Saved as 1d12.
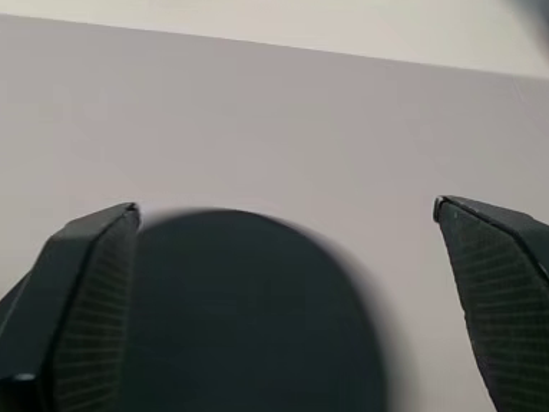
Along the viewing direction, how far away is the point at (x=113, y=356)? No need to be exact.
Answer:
Roughly 83 mm from the viewpoint.
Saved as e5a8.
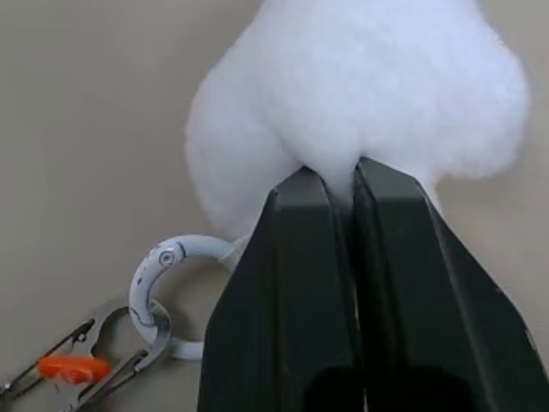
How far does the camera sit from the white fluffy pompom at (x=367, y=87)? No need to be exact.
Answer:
It's about 95 mm away.
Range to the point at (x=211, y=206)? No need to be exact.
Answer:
Approximately 106 mm.
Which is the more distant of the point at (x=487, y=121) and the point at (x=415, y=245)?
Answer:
the point at (x=487, y=121)
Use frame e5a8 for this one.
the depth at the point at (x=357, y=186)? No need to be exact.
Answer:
It's about 81 mm away.
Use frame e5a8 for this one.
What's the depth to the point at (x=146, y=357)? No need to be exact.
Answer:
It's roughly 117 mm from the lens.
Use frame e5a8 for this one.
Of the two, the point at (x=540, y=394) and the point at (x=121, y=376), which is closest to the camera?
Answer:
It looks like the point at (x=540, y=394) is nearer.
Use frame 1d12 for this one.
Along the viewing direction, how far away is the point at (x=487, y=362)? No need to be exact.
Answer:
91 mm, roughly.
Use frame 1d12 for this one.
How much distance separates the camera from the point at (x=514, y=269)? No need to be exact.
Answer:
Roughly 81 mm.
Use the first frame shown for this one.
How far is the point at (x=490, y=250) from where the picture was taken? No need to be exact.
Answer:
Around 89 mm.
